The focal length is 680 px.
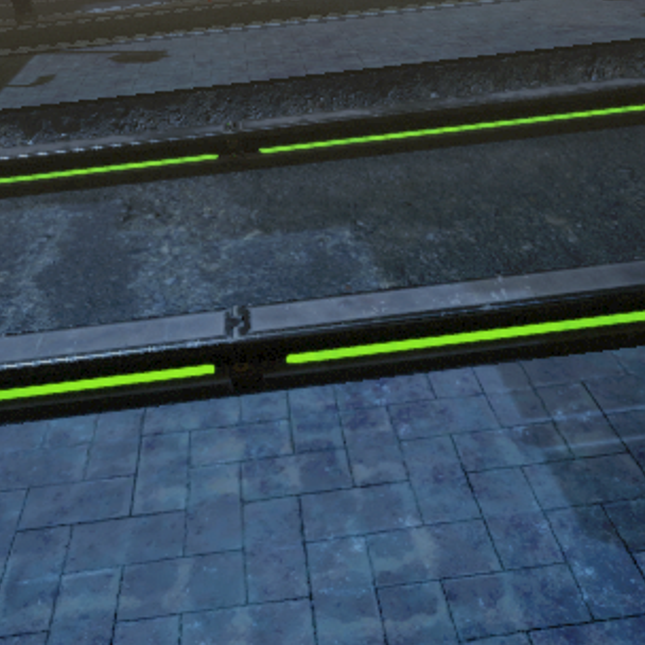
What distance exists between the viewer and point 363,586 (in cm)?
440

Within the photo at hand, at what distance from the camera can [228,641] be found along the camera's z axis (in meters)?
4.14

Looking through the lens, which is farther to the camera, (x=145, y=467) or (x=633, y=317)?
(x=633, y=317)

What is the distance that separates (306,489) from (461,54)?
485 inches

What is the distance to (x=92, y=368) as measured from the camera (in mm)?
7263

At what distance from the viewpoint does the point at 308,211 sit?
449 inches

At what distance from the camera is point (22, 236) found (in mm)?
11337

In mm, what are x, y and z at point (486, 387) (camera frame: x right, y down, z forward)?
(1400, 550, 5891)

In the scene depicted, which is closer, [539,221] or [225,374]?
[225,374]

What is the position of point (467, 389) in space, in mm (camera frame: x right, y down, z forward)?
(1235, 568, 5881)

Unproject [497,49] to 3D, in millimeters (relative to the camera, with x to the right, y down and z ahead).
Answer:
(3763, -5914, 14776)

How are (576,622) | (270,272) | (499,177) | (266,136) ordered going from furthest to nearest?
(266,136)
(499,177)
(270,272)
(576,622)

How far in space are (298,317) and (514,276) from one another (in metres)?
2.57

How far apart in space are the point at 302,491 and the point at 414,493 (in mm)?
825

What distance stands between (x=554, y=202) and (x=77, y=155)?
338 inches

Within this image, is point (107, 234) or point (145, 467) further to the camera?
point (107, 234)

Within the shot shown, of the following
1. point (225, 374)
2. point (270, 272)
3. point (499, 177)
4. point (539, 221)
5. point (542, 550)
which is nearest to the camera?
point (542, 550)

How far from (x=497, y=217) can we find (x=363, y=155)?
3.53 metres

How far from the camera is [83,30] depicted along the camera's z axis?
19979mm

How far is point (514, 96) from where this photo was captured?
1325 centimetres

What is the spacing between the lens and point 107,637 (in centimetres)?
420

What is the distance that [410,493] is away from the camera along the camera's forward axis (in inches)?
197

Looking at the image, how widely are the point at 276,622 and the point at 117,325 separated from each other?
439cm
